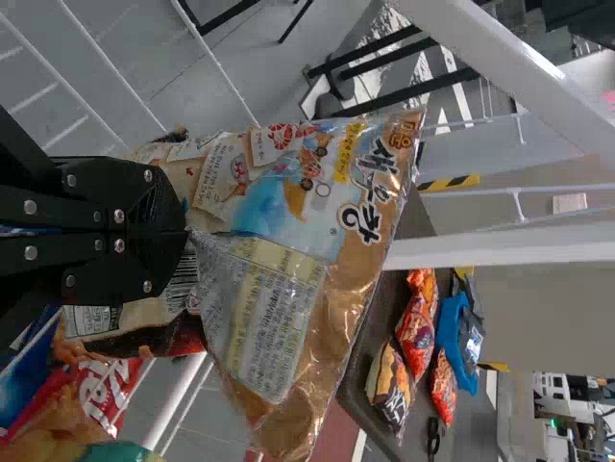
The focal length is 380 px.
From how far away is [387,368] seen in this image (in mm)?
831

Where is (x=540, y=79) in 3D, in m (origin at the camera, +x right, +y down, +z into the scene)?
(0.091, -0.060, 0.149)

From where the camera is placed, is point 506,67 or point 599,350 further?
point 599,350

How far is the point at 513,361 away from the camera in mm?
1898

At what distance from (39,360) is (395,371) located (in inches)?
29.68

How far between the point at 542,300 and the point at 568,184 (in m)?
0.511

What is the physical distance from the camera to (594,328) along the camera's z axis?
157.4 cm

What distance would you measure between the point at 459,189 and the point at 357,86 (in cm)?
114.8

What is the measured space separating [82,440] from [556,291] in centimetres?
178.7

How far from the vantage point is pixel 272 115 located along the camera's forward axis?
1.897m

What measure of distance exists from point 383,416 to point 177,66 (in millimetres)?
1390

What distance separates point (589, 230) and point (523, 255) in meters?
0.034

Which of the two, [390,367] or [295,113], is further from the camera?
[295,113]

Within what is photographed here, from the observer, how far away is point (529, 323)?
5.632ft

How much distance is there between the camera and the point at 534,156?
1.789 m

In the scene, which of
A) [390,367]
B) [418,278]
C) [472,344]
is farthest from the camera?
[472,344]

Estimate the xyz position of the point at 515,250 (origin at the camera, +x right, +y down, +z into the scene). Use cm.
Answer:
(11.6, 1.3, 21.5)

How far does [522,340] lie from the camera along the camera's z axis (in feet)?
5.877

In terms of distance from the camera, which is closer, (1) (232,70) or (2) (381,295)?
(2) (381,295)

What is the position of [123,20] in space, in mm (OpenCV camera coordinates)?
(-649, -719, 1293)

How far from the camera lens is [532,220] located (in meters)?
1.440

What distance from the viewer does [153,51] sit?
1.373 m

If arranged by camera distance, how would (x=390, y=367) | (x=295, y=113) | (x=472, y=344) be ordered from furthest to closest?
1. (x=295, y=113)
2. (x=472, y=344)
3. (x=390, y=367)
